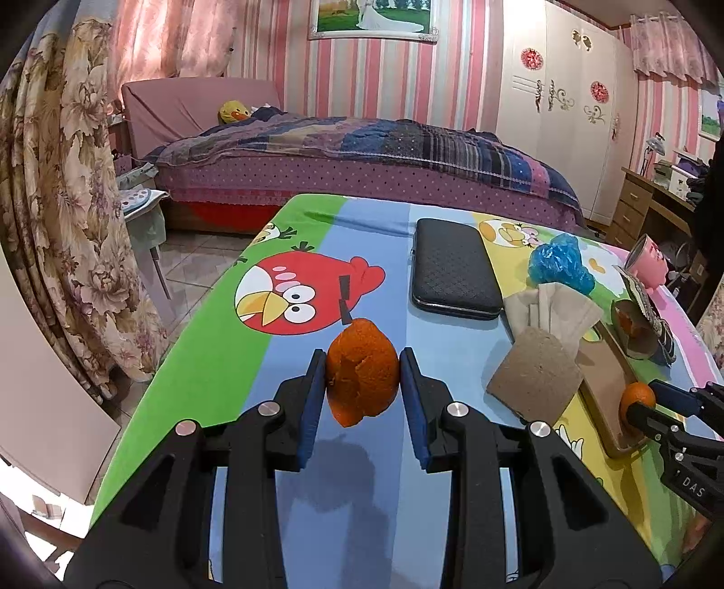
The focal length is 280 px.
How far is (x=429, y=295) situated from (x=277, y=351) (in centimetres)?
12.4

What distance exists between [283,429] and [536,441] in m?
0.068

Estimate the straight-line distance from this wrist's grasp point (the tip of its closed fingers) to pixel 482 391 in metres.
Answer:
0.091

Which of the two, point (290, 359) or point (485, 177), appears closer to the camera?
point (290, 359)

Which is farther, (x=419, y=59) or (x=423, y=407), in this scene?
(x=419, y=59)

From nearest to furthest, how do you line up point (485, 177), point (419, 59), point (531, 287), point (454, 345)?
point (454, 345) < point (531, 287) < point (485, 177) < point (419, 59)

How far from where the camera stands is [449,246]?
28.1 centimetres

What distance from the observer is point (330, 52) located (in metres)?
2.143

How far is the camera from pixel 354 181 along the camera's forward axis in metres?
1.023

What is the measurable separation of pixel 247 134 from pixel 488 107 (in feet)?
7.738

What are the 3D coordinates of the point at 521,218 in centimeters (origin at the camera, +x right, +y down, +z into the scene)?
(63.3, -27.8, 95.5)

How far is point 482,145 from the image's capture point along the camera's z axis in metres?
0.998

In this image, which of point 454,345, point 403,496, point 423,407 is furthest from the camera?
point 454,345

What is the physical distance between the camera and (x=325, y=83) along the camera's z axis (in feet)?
7.767

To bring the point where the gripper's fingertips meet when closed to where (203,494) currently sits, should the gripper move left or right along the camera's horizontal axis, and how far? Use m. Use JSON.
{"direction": "left", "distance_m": 0.039}

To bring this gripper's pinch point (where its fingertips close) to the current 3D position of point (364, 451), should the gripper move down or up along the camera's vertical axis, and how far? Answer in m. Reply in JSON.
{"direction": "down", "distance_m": 0.052}

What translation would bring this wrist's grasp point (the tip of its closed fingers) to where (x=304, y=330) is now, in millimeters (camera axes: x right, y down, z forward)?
(-42, -4, 70)

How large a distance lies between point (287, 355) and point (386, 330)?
2.91 inches

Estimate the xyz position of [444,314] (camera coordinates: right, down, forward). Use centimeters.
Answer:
(6.7, 2.1, 22.1)

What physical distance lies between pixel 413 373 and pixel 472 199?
1.031m

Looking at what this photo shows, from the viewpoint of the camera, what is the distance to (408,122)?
7.404ft

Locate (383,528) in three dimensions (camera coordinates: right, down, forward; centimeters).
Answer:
(1.0, 11.4, 9.6)

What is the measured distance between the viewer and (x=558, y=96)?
1.524 meters

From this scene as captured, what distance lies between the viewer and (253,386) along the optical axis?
158mm

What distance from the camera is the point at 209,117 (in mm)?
1569

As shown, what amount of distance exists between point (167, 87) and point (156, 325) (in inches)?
64.23

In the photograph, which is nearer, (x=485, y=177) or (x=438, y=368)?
(x=438, y=368)
